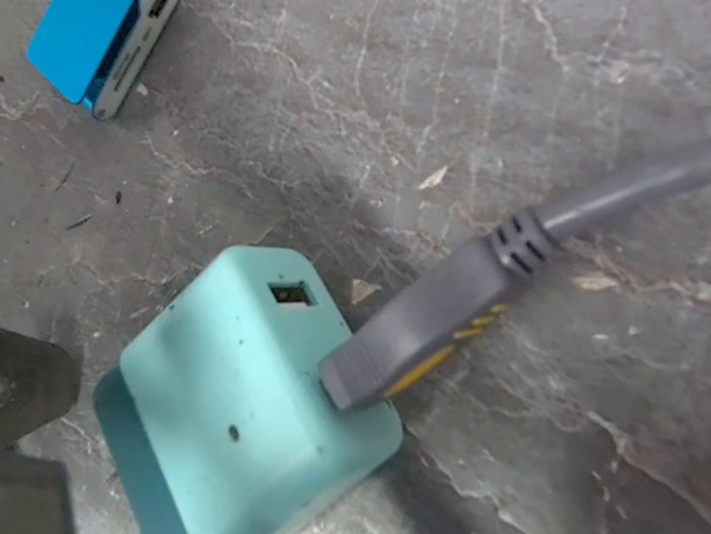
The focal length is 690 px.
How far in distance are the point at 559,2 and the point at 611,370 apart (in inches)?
2.44

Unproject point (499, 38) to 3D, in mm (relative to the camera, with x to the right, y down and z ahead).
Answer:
(27, -41, 133)

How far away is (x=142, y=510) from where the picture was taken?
0.388ft

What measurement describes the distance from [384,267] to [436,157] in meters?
0.023

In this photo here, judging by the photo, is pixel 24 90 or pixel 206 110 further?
pixel 24 90

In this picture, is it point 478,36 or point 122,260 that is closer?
point 478,36

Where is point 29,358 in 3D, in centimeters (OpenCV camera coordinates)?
(-7.6, 1.9, 15.3)

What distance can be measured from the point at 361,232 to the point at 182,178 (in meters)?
0.050

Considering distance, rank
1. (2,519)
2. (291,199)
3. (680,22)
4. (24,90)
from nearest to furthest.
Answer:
1. (2,519)
2. (680,22)
3. (291,199)
4. (24,90)

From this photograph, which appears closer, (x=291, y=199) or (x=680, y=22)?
(x=680, y=22)

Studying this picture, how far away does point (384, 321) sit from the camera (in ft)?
0.356

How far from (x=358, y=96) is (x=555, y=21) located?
40 mm

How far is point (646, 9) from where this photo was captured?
0.403ft

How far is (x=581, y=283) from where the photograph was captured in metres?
0.123

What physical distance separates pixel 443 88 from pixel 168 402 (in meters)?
0.076

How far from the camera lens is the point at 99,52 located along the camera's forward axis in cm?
15.9

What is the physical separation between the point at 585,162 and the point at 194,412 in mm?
79

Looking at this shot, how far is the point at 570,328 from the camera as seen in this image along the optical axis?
0.123m

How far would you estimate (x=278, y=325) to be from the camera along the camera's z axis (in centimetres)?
11.6

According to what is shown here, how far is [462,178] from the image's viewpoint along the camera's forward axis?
134mm

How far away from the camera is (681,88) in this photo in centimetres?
11.9

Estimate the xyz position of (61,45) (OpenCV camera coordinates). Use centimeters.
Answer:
(-7.5, -5.2, 16.5)

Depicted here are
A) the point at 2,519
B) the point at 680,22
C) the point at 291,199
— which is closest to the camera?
the point at 2,519
